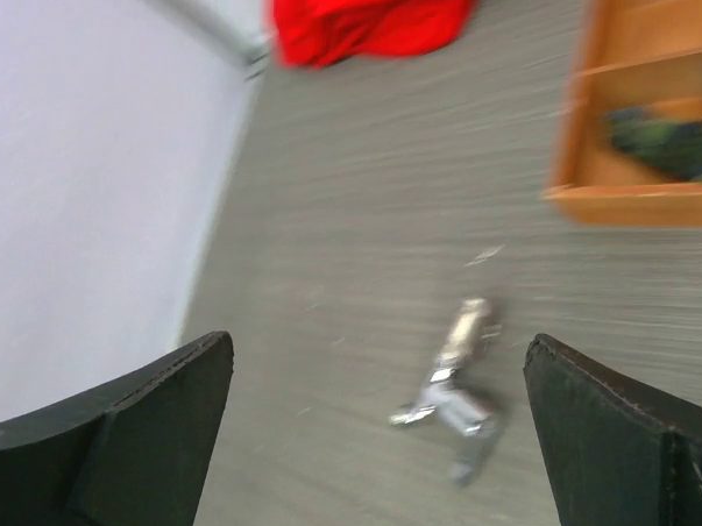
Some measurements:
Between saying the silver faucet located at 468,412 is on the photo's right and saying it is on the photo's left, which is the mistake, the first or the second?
the second
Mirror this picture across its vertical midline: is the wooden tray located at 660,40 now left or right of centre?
left
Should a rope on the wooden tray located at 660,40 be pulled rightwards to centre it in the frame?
no
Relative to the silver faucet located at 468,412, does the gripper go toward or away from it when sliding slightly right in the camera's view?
toward
